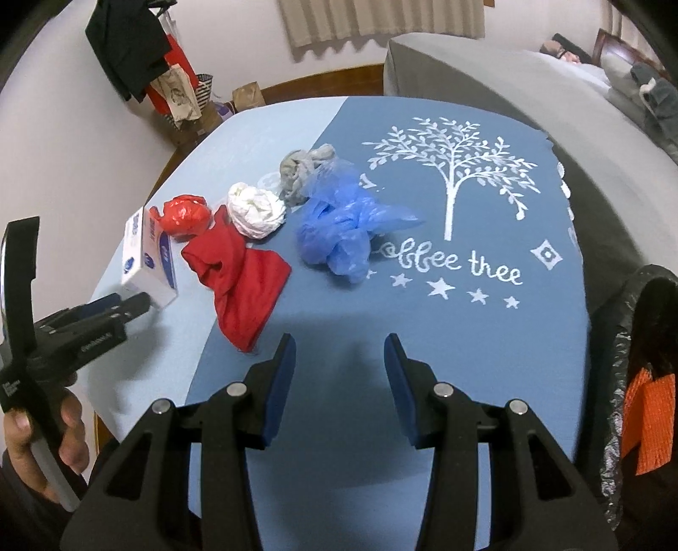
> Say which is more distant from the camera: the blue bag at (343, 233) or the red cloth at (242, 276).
The red cloth.
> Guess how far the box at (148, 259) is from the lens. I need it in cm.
Roughly 19.5 cm.
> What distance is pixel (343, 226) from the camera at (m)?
Roughly 0.161 m.
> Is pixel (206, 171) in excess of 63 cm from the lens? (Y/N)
N.
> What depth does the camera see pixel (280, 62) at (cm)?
Roughly 143.6 cm.
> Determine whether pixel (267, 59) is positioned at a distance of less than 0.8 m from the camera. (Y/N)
N.
